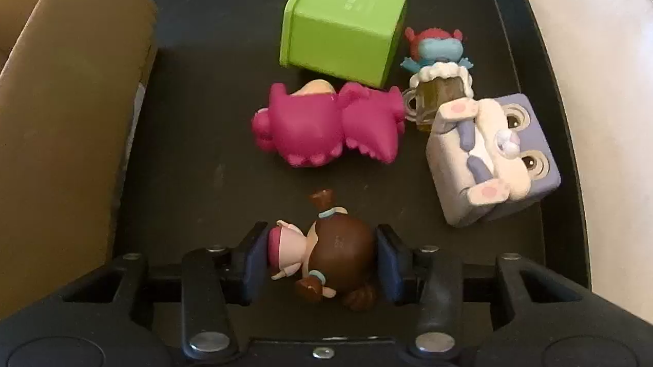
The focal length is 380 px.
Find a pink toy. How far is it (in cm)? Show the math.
Position in the image: (311, 123)
Opposite edges: (251, 124), (403, 120)
Size in pixels = √((403 − 251)² + (124 − 120)²) = 152 px
Physical size ≈ 6.7 cm
Depth = focal length × physical size ÷ size in pixels = 380 × 6.7 ÷ 152 = 16.8 cm
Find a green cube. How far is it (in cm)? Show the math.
Position in the image: (342, 26)
Opposite edges: (283, 12), (398, 40)
Size in pixels = √((398 − 283)² + (40 − 12)²) = 118 px
Physical size ≈ 5.3 cm
Depth = focal length × physical size ÷ size in pixels = 380 × 5.3 ÷ 118 = 17.1 cm
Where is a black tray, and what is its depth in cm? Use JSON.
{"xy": [199, 181], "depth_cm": 18.3}
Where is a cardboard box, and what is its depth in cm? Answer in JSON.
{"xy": [20, 87], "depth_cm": 10.9}
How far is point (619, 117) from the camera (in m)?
0.167
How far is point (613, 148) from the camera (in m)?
0.159
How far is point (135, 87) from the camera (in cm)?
18.5
